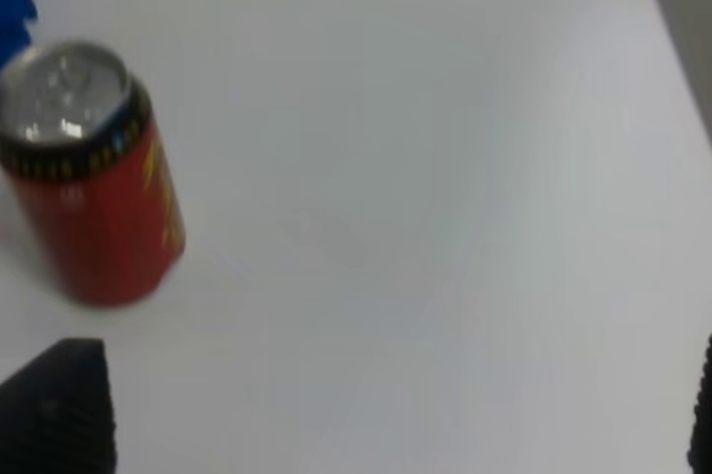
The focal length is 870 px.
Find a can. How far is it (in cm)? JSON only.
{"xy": [86, 177], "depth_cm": 34.1}
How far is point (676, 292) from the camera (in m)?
0.409
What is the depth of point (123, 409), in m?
0.374
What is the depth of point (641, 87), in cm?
50.3
